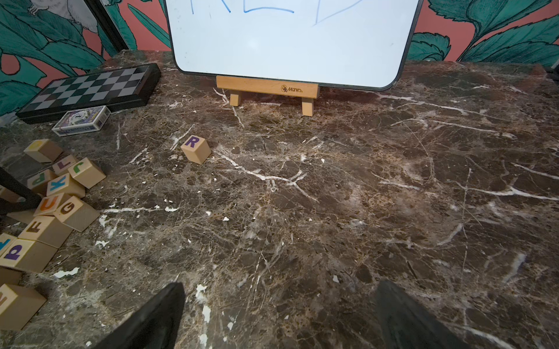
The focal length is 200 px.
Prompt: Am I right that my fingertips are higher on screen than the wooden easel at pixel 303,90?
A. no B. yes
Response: A. no

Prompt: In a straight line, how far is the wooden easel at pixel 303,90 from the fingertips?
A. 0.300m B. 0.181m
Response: A. 0.300m

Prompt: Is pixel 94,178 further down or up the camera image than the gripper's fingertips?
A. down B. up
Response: B. up

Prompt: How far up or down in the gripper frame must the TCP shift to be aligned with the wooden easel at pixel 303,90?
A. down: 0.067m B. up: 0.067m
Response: B. up: 0.067m

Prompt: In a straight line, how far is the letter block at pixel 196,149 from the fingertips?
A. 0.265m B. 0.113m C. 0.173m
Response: A. 0.265m

